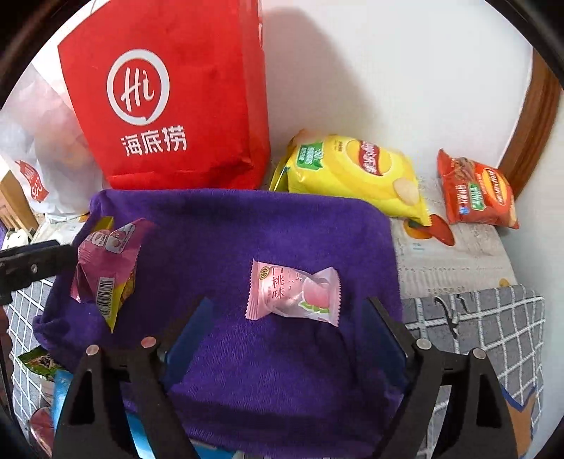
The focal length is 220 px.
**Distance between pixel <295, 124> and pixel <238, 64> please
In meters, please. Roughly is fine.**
roughly 0.17 m

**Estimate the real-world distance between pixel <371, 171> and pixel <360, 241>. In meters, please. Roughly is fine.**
roughly 0.10 m

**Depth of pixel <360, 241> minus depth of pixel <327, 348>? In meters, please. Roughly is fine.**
roughly 0.04 m

